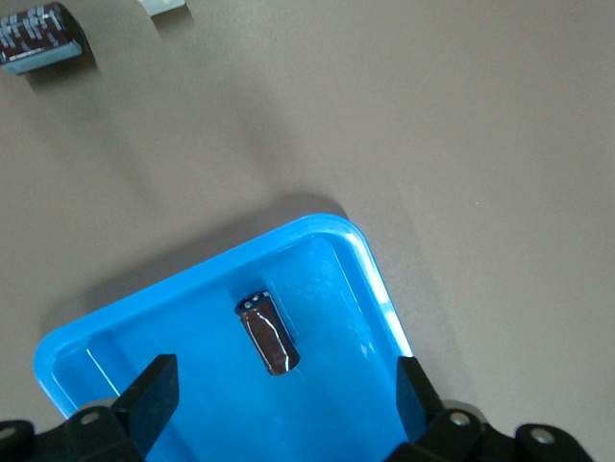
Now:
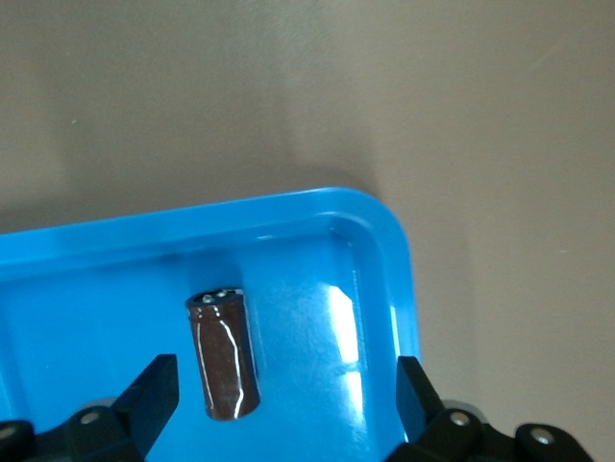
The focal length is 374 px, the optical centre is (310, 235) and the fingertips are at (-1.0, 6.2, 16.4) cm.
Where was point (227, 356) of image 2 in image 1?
[271, 336]
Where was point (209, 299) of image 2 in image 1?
[249, 305]
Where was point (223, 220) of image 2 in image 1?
[244, 257]
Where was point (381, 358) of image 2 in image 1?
[369, 309]
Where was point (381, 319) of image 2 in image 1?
[362, 285]
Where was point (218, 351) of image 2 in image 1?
[265, 335]
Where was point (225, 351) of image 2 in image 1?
[269, 333]
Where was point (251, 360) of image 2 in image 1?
[286, 333]
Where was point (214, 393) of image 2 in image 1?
[270, 360]
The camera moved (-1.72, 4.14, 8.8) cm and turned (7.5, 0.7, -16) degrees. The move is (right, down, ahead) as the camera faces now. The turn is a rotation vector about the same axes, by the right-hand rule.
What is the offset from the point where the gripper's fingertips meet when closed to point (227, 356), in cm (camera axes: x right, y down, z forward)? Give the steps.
In image 1: (271, 336)
Lens distortion: small
Without the rotation = (271, 336) rotated by (-7.5, -0.7, 16) degrees = (230, 374)
Shift in y = 374 - 356 = 18 px
Pixels from centre = 374 - 235 = 139 px
Depth = (focal length · move down - pixels from centre · move ahead) / shift = (374 · 4.14 - 139 · 8.8) / 18 = (1548.36 - 1223.2) / 18 = 325.16 / 18 = 18.1 cm
Right of the camera = (x - centre x) · depth / focal length = (227 - 310) · 18.1 / 374 = -4.0 cm
Down from the camera = (y - centre y) · depth / focal length = (356 - 235) · 18.1 / 374 = 5.9 cm
From the fingertips = (right, down, depth) - fingertips = (-4.0, 5.9, 18.1) - (-1.0, 6.2, 16.4) = (-3.0, -0.3, 1.7) cm
Between the fingers? no
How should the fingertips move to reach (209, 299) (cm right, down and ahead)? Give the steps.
In image 1: (249, 305)
Lens distortion: small
Without the rotation = (249, 305) rotated by (-7.5, -0.7, 16) degrees = (218, 336)
Shift in y = 336 - 299 = 37 px
Pixels from centre = 336 - 235 = 101 px
Depth = (focal length · move down - pixels from centre · move ahead) / shift = (374 · 4.14 - 101 · 8.8) / 37 = (1548.36 - 888.8) / 37 = 659.56 / 37 = 17.8 cm
Right of the camera = (x - centre x) · depth / focal length = (209 - 310) · 17.8 / 374 = -4.8 cm
Down from the camera = (y - centre y) · depth / focal length = (299 - 235) · 17.8 / 374 = 3.0 cm
From the fingertips = (right, down, depth) - fingertips = (-4.8, 3.0, 17.8) - (-1.0, 6.2, 16.4) = (-3.8, -3.2, 1.4) cm
Between the fingers? no
